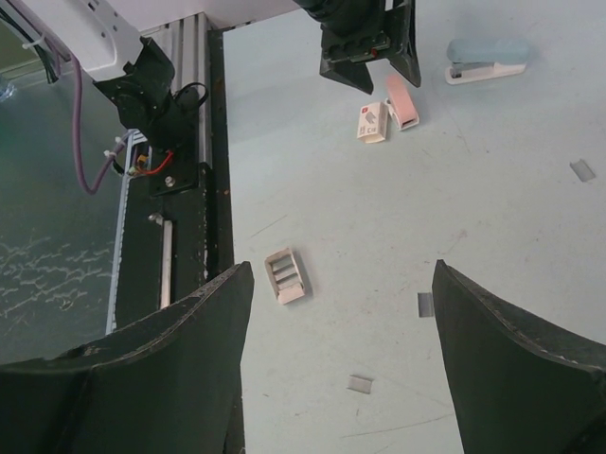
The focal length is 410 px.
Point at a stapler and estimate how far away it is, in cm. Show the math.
Pixel: (483, 61)
Edge pixels: (452, 61), (525, 61)
Span in pixels = 525 - 452 = 73 px
Physical span: about 9.8 cm
Distance from the camera = focal length * physical span / span in pixels = 410 * 9.8 / 73 = 55.0 cm
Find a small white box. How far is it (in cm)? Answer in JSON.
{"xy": [371, 130], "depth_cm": 52.3}
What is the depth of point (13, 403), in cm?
4.5
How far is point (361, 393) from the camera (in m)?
0.394
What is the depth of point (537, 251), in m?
0.427
